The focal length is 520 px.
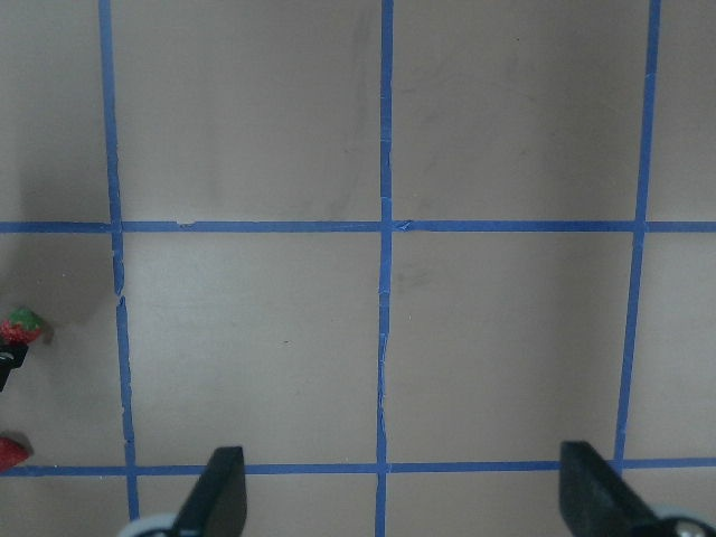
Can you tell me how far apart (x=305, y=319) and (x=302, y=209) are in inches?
4.02

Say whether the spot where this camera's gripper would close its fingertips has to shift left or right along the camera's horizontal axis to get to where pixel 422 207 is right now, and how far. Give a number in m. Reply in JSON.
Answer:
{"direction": "right", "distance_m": 0.045}

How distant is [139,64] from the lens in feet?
1.460

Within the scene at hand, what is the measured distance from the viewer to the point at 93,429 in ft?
1.626

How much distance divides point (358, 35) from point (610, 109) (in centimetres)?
23.4

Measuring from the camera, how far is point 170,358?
48.8 cm

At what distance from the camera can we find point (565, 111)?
464 mm

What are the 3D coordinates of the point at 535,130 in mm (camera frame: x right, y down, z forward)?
(158, -126, 466)

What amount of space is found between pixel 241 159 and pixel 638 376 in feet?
1.415

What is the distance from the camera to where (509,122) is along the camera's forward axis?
0.464m

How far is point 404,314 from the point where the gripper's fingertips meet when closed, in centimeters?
33.0

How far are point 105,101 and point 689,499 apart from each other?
2.241ft

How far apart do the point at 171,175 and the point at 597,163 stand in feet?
1.261

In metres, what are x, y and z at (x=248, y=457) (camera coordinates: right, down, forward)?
(-0.108, 0.182, 0.507)

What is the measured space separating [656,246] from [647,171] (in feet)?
0.232

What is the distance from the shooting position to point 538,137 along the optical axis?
0.467 meters

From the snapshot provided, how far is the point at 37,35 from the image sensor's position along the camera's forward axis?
1.438 feet

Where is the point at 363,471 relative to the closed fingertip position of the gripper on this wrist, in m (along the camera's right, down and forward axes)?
(-0.009, 0.141, 0.353)

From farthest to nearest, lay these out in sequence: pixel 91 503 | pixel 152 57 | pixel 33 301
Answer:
1. pixel 91 503
2. pixel 33 301
3. pixel 152 57

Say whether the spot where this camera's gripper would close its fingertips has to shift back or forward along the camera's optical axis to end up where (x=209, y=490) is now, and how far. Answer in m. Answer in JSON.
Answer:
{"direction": "back", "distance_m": 0.040}

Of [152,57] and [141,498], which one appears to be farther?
[141,498]

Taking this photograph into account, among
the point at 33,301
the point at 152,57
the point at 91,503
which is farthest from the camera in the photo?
the point at 91,503

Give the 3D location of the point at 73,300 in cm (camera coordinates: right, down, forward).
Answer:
(-26.2, 2.8, 47.5)

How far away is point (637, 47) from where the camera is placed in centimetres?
45.7

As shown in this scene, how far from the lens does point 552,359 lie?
501 mm

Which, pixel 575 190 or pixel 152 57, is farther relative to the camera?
pixel 575 190
